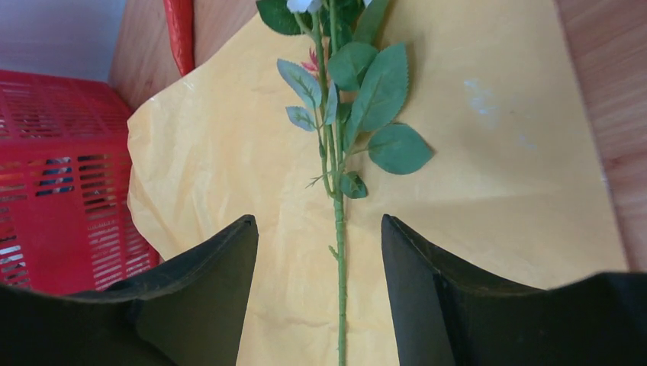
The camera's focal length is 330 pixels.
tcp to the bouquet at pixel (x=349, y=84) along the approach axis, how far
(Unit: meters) approx. 0.09 meters
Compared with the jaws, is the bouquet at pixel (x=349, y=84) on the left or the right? right
